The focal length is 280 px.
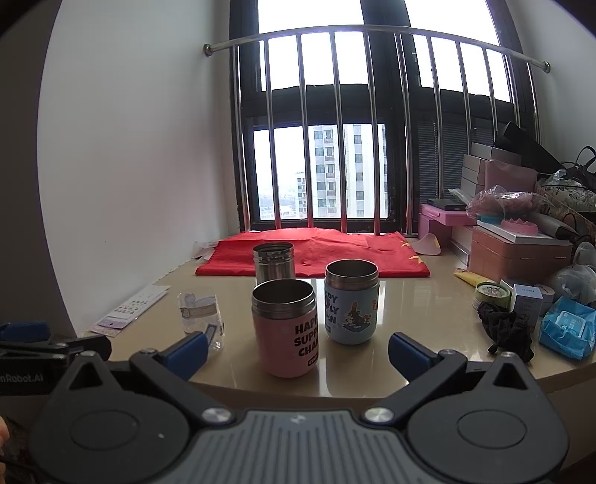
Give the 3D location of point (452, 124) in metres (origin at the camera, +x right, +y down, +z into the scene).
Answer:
(0.612, -0.582, 0.893)

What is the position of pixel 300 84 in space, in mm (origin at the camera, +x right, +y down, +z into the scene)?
(-5, -703, 899)

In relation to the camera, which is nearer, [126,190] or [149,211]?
[126,190]

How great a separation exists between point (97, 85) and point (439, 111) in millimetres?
1123

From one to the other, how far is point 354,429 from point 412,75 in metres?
1.248

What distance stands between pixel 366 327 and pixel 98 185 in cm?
63.6

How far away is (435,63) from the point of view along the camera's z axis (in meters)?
0.771

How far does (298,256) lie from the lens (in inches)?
32.02

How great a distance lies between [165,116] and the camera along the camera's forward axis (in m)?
0.710

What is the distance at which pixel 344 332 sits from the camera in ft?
1.314

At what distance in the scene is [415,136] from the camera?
94.8 centimetres

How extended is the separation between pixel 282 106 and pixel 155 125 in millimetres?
521

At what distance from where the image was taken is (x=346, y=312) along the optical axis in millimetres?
387

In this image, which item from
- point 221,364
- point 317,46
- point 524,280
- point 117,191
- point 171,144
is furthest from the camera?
point 317,46

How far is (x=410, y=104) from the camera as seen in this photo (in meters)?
0.880

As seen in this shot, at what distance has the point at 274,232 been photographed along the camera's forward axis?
1026 mm

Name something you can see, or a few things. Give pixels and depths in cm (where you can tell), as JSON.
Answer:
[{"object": "pink cup", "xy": [286, 328], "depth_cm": 31.6}, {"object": "blue cup", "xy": [351, 301], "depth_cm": 38.0}, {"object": "tall steel cup", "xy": [274, 261], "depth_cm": 41.0}, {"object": "black cloth", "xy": [507, 330], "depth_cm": 33.3}, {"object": "blue packet", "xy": [568, 330]}]

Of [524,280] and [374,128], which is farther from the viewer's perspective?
[374,128]
